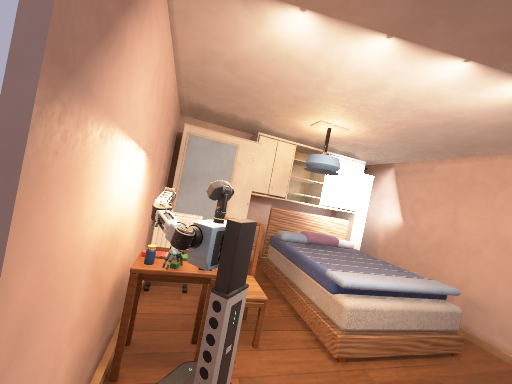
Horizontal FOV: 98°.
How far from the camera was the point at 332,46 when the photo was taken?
1660 millimetres

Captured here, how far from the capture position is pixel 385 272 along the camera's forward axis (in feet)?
9.63

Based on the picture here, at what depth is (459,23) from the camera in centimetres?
128.1

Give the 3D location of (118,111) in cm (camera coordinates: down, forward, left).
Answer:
(-36.8, 102.3, 62.9)

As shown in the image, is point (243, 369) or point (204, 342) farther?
point (243, 369)

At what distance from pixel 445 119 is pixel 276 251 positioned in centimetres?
283.0

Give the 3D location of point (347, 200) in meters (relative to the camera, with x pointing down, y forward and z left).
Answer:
(0.175, 4.606, -1.883)

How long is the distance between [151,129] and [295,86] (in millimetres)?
1495

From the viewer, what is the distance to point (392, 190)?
15.318 ft

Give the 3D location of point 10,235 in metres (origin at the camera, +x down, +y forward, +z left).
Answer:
(0.099, 0.507, 0.557)

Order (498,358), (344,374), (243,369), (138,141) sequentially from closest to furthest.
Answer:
1. (138,141)
2. (243,369)
3. (344,374)
4. (498,358)

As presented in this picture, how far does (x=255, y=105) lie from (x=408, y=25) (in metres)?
1.96

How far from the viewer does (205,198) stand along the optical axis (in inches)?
140.98

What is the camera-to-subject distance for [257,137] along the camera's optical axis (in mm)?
4001

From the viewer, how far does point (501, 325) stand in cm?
282.3

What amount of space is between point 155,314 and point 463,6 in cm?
328.8

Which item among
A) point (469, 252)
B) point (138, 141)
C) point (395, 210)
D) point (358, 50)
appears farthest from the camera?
point (395, 210)

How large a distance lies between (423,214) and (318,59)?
3.59m

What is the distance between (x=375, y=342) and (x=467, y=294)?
2094 millimetres

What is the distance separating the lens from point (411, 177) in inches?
170.24

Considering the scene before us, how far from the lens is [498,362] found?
104.04 inches

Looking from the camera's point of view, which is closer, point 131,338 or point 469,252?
point 131,338

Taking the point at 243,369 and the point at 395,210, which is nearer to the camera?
the point at 243,369
